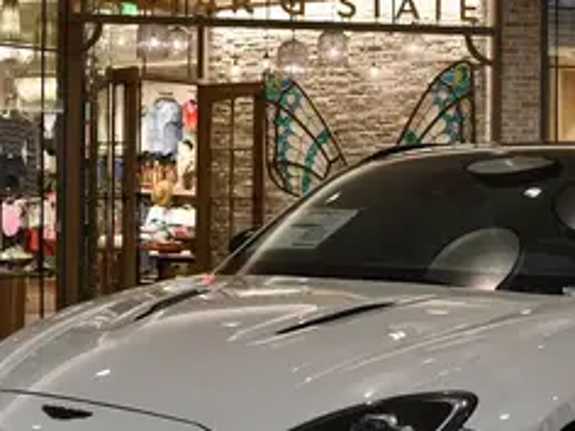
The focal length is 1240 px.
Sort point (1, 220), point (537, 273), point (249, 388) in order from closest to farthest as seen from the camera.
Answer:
1. point (249, 388)
2. point (537, 273)
3. point (1, 220)

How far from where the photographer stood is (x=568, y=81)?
1173 cm

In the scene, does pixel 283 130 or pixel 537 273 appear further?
pixel 283 130

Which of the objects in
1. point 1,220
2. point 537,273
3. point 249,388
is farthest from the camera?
point 1,220

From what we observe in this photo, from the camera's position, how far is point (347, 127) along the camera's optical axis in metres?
11.8

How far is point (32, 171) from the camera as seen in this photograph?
10254mm

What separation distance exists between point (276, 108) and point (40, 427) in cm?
893

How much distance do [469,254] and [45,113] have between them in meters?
7.24

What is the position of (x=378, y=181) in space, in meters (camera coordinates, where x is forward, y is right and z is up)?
(4.16, 0.31, 0.11)

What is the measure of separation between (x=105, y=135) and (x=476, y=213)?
737cm

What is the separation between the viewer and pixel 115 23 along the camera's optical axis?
10.6 m

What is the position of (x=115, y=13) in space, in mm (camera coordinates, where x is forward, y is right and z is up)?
(10593, -1470, 1731)

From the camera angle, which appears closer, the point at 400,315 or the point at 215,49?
the point at 400,315

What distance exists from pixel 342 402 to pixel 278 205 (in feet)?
28.9

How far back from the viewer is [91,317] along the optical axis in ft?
11.3

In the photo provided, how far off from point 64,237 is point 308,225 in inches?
265

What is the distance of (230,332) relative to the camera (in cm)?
306

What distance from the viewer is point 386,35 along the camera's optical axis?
11.3 metres

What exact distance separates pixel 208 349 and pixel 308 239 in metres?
1.14

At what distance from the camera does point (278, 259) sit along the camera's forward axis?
3971mm

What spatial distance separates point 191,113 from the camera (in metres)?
11.2

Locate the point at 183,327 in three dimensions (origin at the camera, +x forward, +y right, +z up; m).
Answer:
(3.14, -0.26, -0.28)

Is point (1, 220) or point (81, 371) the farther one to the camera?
point (1, 220)
